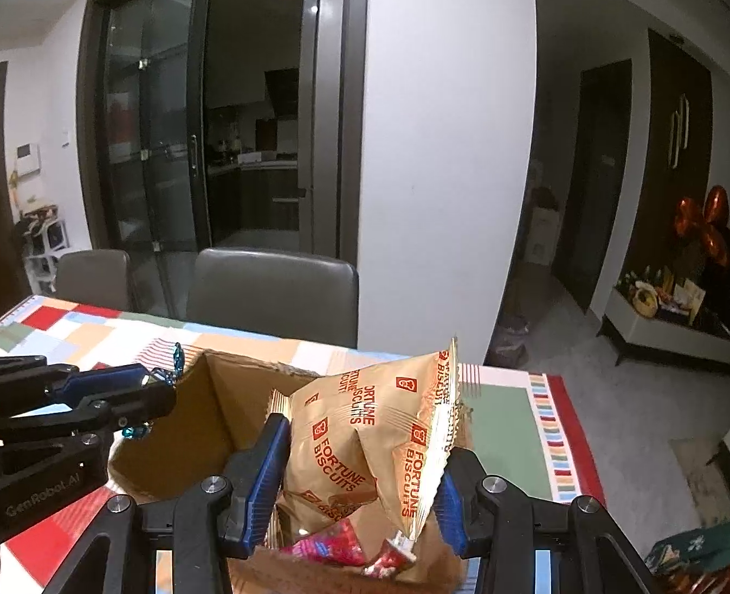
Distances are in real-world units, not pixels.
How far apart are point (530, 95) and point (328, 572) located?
128.9 centimetres

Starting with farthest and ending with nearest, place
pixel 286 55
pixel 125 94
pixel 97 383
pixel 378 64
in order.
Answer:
pixel 286 55 > pixel 125 94 > pixel 378 64 > pixel 97 383

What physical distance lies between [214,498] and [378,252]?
1.23m

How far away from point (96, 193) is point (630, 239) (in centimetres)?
327.9

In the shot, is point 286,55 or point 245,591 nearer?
point 245,591

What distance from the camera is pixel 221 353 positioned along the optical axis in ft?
0.89

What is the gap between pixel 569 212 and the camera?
268.9 centimetres

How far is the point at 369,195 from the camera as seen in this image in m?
1.17

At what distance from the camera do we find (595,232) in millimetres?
2210

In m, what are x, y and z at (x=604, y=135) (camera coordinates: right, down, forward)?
(1.925, -1.355, 1.954)

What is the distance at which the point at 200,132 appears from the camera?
3.984ft

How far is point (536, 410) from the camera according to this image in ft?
1.38

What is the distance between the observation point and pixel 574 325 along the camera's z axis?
208.2cm

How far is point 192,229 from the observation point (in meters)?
1.47

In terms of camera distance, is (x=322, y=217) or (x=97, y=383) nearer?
(x=97, y=383)

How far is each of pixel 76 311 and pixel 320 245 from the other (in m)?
1.06

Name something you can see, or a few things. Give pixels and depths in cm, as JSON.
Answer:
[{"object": "box", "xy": [234, 390], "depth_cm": 28.1}]

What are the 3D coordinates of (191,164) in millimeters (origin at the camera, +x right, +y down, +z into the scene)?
(-766, -615, 1278)
